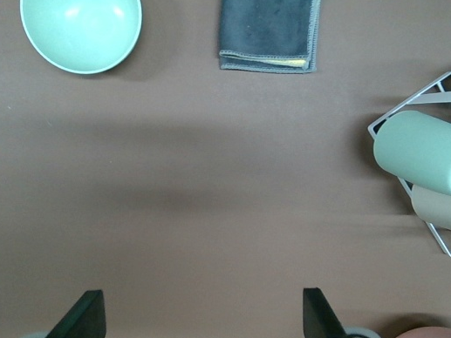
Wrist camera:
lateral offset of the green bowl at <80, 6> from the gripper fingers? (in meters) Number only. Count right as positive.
-0.168

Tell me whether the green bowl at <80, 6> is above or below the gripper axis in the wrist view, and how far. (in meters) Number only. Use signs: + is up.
+0.233

